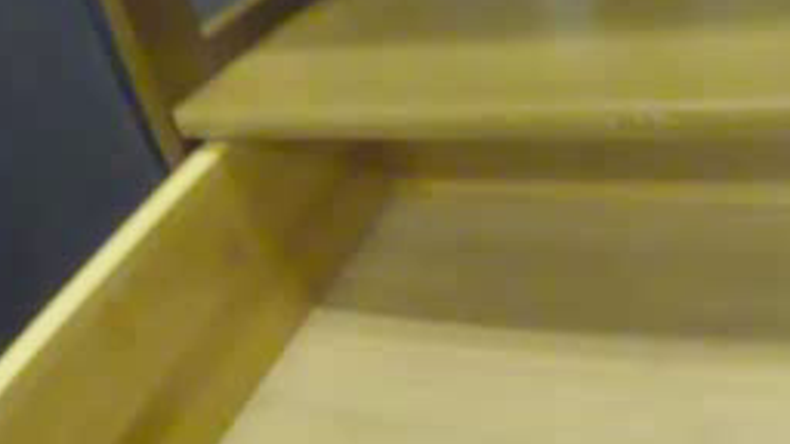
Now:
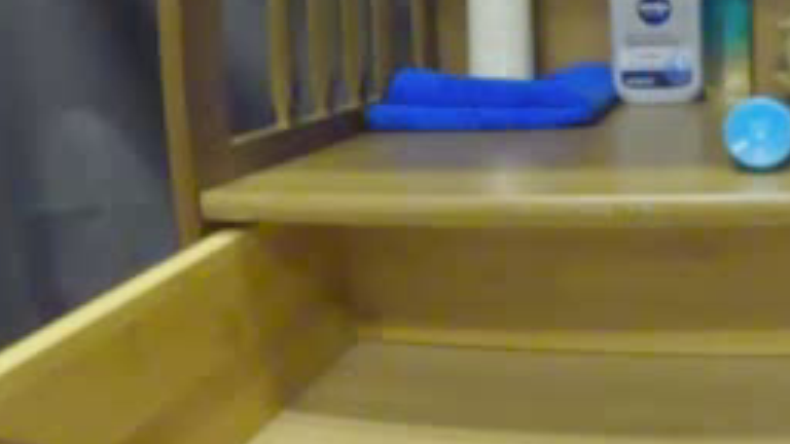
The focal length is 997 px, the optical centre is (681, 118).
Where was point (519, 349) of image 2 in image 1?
[572, 204]
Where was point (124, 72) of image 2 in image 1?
out of view
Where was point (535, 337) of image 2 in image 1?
[588, 190]
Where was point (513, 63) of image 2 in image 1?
out of view
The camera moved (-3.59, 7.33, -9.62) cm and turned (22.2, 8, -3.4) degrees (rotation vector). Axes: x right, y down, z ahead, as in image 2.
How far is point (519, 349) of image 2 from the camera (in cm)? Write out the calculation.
In image 1: (572, 204)
Lens distortion: too large to triangulate
Depth ≈ 49.6 cm
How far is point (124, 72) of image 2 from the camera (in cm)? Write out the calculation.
In image 1: out of view, so can't triangulate
Depth ≈ 108.9 cm
